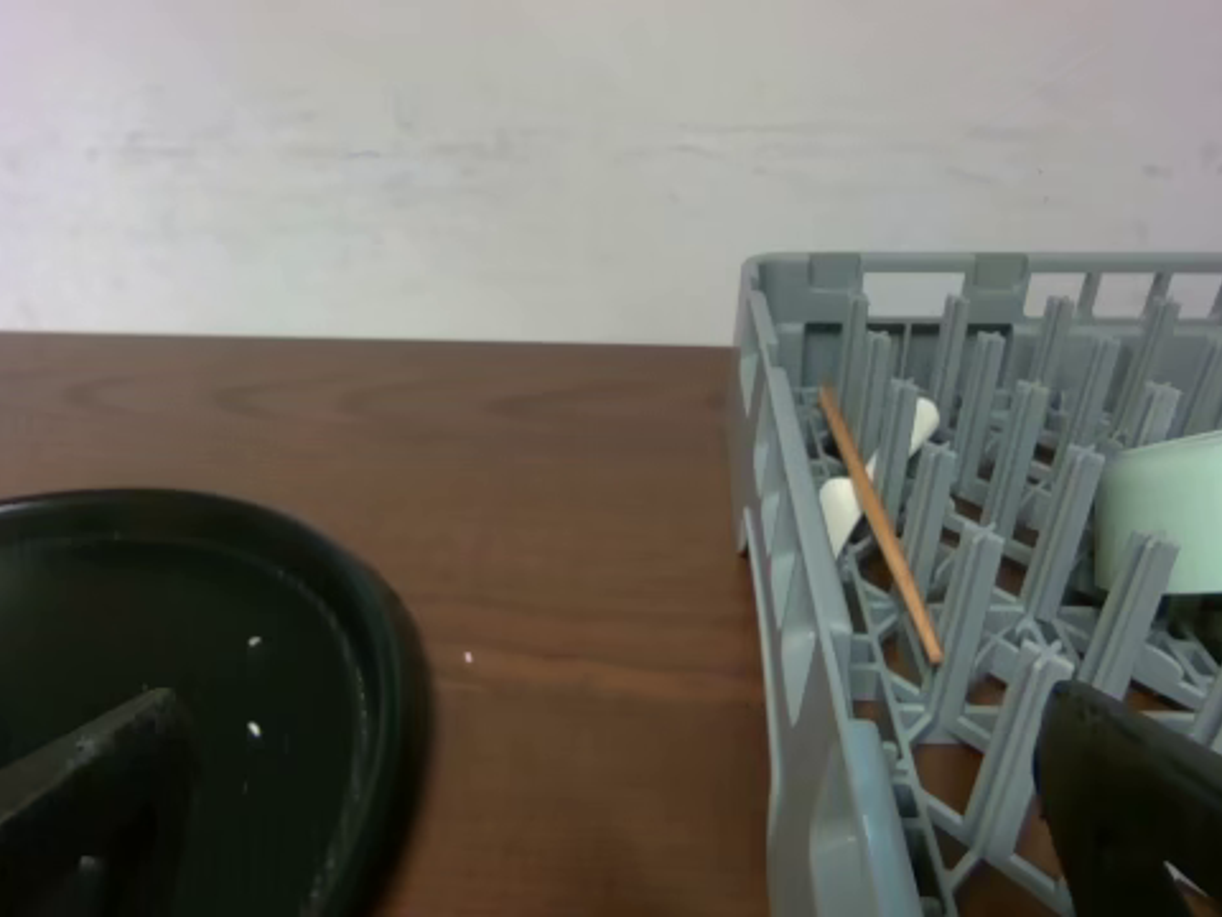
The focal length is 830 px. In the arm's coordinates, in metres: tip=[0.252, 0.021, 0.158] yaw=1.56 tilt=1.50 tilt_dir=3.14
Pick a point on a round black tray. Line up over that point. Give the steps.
Round black tray: at (8, 612)
Where the gripper would land: below the picture
Gap right in the picture ≈ -0.282 m
Gap up in the picture ≈ 0.218 m
Picture right, in the arm's axes = (cos(yaw), sin(yaw)) = (cos(1.56), sin(1.56)) = (0.011, 1.000)
Picture up, in the arm's axes = (-sin(yaw), cos(yaw)) = (-1.000, 0.011)
Move = gap right × picture right + gap up × picture up = -0.282 × (0.011, 1.000) + 0.218 × (-1.000, 0.011) = (-0.221, -0.280) m
Goal = tip + move = (0.252, 0.021) + (-0.221, -0.280) = (0.031, -0.259) m
Length of the move = √((-0.221)² + (-0.280)²) = 0.357 m
Lined up to begin with (within 0.02 m)? 0.357 ≥ 0.02, so no
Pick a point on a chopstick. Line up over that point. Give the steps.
Chopstick: at (869, 500)
Where the gripper would land: below the picture
Gap right in the picture ≈ 0.102 m
Gap up in the picture ≈ 0.241 m
Picture right, in the arm's axes = (cos(yaw), sin(yaw)) = (cos(1.56), sin(1.56)) = (0.011, 1.000)
Picture up, in the arm's axes = (-sin(yaw), cos(yaw)) = (-1.000, 0.011)
Move = gap right × picture right + gap up × picture up = 0.102 × (0.011, 1.000) + 0.241 × (-1.000, 0.011) = (-0.240, 0.105) m
Goal = tip + move = (0.252, 0.021) + (-0.240, 0.105) = (0.012, 0.126) m
Length of the move = √((-0.240)² + 0.105²) = 0.262 m
Lined up to begin with (within 0.02 m)? 0.262 ≥ 0.02, so no
